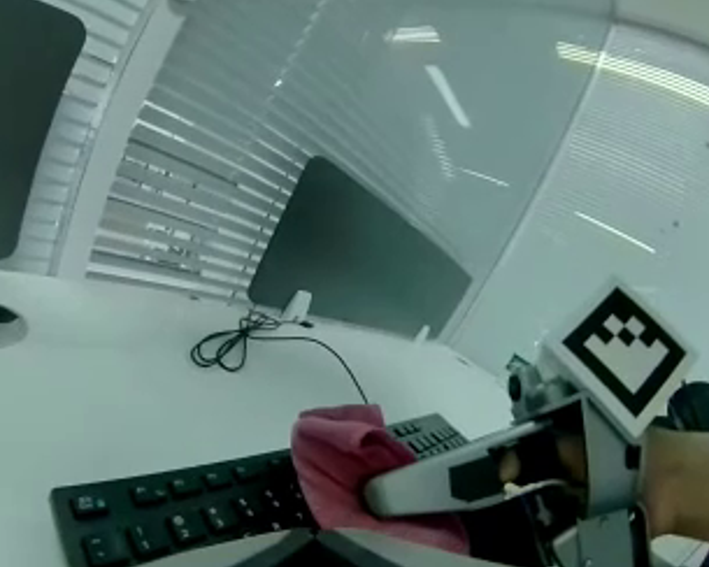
How far away from the viewer does the spot at pixel (421, 49) sit?
1: 610 mm
2: 894 mm
1: 610 mm
i need the depth for the spot at pixel (533, 273)
1: 4889 mm
2: 1245 mm
3: 3099 mm
4: 1964 mm
2: 1245 mm
In this image, which is closer: the spot at pixel (205, 252) or the spot at pixel (163, 500)?
1: the spot at pixel (205, 252)
2: the spot at pixel (163, 500)
2: the spot at pixel (163, 500)
Which is at a greater distance from the camera, the spot at pixel (496, 163) or the spot at pixel (503, 463)?
1: the spot at pixel (496, 163)
2: the spot at pixel (503, 463)
1: the spot at pixel (496, 163)
what depth is the spot at pixel (570, 94) at
1: 834 mm
2: 1186 mm
2: 1186 mm
